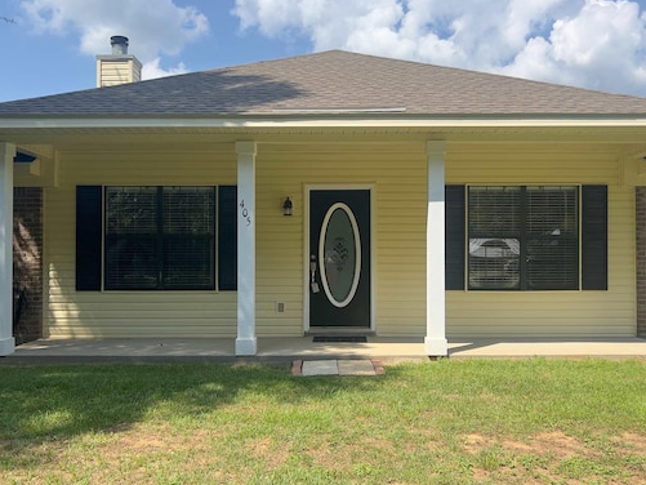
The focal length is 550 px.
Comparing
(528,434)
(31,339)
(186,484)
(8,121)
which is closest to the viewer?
(186,484)

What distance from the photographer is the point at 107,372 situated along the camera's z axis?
20.1 feet

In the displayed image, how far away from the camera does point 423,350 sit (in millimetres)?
6883

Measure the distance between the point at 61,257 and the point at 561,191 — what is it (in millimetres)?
7372

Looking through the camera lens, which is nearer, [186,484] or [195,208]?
[186,484]

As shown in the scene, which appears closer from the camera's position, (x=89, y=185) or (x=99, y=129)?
(x=99, y=129)

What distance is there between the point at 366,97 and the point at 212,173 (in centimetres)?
265

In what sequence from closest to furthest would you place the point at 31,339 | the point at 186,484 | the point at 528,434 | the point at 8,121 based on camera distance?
the point at 186,484, the point at 528,434, the point at 8,121, the point at 31,339

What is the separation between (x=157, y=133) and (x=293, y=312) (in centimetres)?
321

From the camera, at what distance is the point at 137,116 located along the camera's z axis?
597cm

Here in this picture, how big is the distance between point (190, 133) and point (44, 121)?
5.10 ft

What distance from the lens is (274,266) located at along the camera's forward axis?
8035 millimetres

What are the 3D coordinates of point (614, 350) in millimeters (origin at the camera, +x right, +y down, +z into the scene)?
(3648, 1343, 6862)

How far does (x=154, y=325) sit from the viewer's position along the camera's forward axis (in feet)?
26.4

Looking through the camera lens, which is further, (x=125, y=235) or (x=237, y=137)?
(x=125, y=235)

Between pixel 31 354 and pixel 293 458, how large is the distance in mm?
4621

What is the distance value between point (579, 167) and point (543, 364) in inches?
127

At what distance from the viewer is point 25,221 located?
7883 mm

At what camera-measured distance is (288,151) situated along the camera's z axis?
7937mm

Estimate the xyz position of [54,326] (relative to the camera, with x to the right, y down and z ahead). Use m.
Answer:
(-3.89, 1.22, 8.03)

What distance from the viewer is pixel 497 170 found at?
7.92m

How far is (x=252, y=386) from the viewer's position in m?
5.45

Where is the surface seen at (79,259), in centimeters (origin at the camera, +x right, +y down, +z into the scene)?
(-353, 25, 796)
